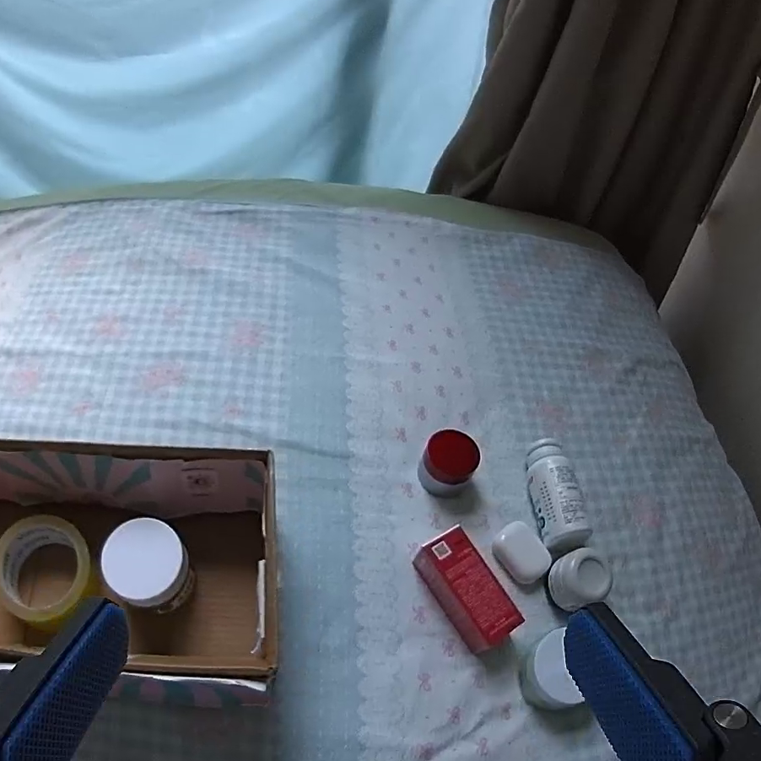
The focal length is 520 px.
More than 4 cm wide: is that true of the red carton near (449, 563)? Yes.
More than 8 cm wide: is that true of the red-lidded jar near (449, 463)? No.
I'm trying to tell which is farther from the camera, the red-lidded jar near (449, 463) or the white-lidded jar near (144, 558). The red-lidded jar.
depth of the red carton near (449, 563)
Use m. 0.424 m.
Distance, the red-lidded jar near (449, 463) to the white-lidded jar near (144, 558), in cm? 28.0 cm.
